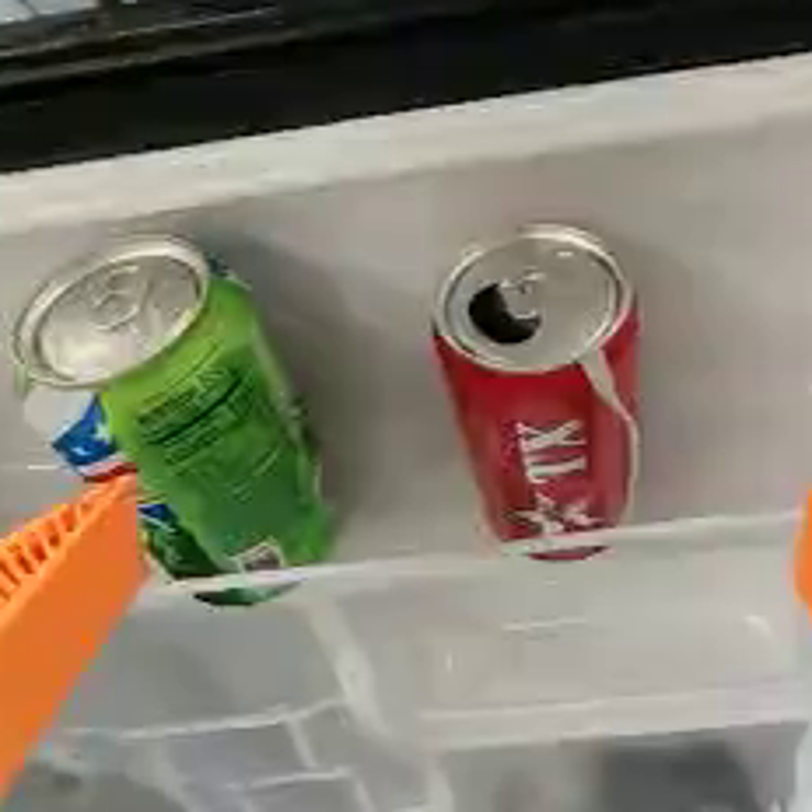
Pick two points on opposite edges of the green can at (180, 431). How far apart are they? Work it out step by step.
True span ≈ 10.1 cm
Edge pixels: (105, 259), (241, 571)
Span in pixels = √((241 − 105)² + (571 − 259)²) = 340 px
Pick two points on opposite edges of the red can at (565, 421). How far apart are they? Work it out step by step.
True span ≈ 9.3 cm
Edge pixels: (508, 240), (600, 531)
Span in pixels = √((600 − 508)² + (531 − 240)²) = 305 px
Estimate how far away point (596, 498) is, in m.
0.247
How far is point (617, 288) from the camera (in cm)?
22.2
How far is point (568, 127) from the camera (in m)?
0.212
